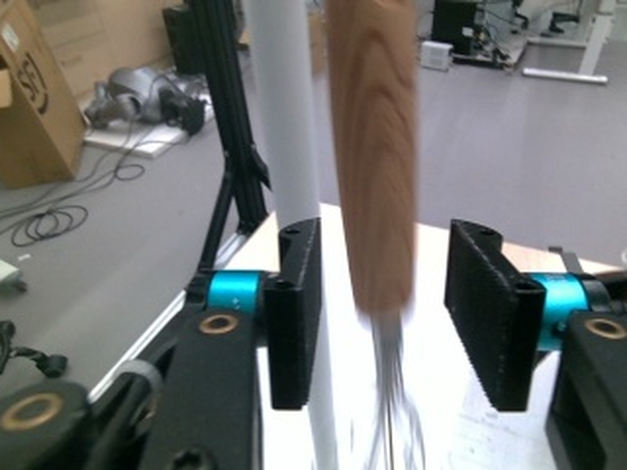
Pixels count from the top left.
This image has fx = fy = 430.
which is nearer, the spot at column 83, row 177 or the spot at column 486, row 30
Tell me briefly.
The spot at column 83, row 177 sits closer.
Of the spot at column 49, row 151 and the spot at column 87, row 149, is the latter farther from the camera?
yes
Is the spot at column 16, row 237 more than 0.8 meters from where the picture was taken?
yes
What distance separates the spot at column 83, row 177 from the spot at column 569, row 200? Tell me briefly.
Close to 2.10 meters.
From where this photo was taken, how far away is the spot at column 283, row 304? Tell me briefly.
The camera is 0.08 meters from the spot at column 283, row 304.
What's the depth to the spot at column 569, row 200? Tell me briefly.
Around 1.61 meters.
How far is it from the spot at column 87, row 149 over to the spot at column 486, row 30? Tell me briefly.
Close to 2.49 meters.
